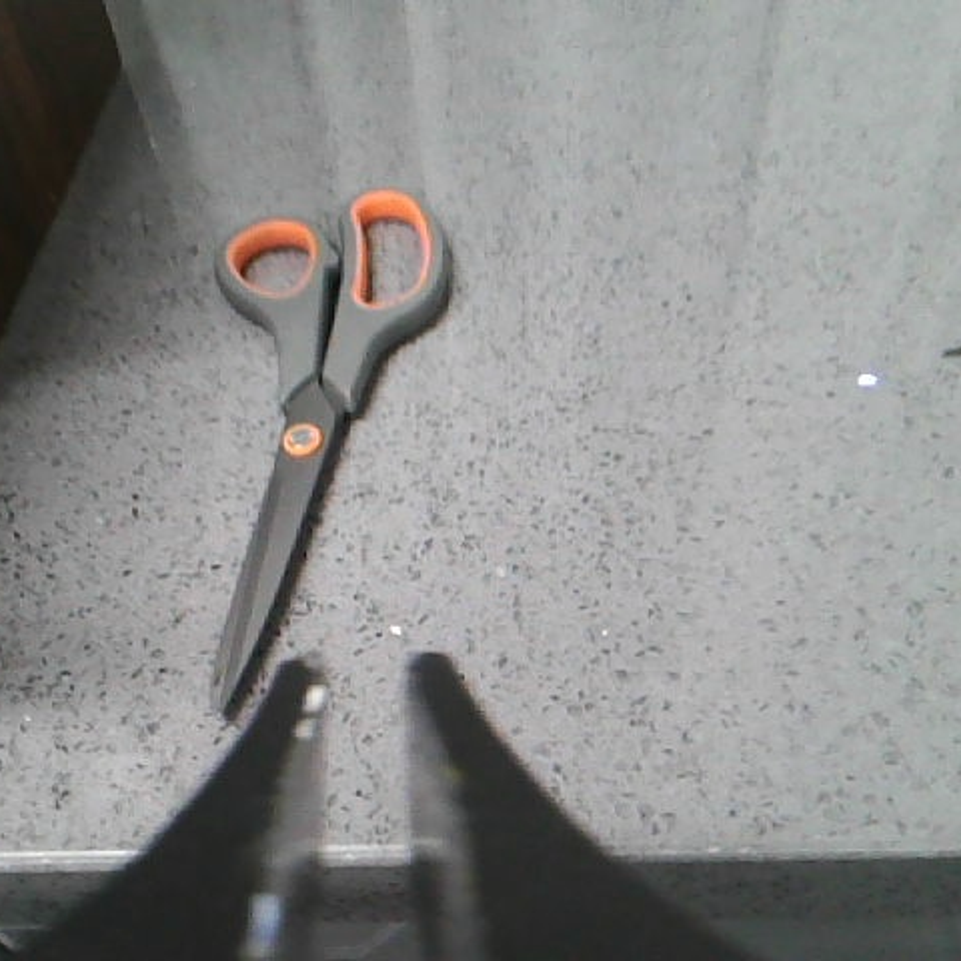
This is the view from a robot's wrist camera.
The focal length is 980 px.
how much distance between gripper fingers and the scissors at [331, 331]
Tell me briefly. The gap is 8.1 inches.
